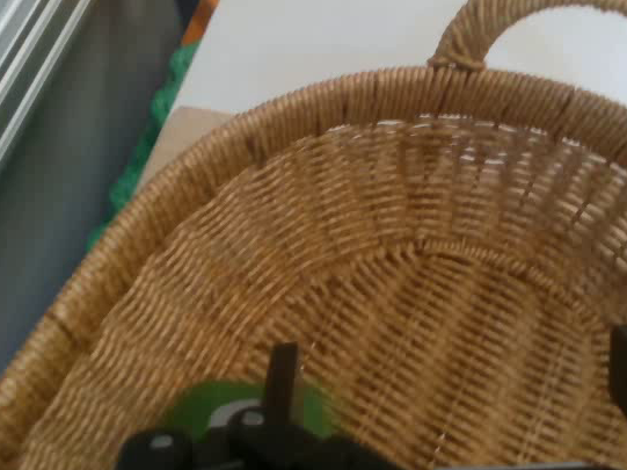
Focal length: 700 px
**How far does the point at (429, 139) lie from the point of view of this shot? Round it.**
29 centimetres

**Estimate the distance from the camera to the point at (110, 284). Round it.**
24 centimetres

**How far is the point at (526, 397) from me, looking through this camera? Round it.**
28 centimetres

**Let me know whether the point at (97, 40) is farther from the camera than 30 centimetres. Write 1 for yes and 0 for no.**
1

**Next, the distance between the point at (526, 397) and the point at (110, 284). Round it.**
17 centimetres

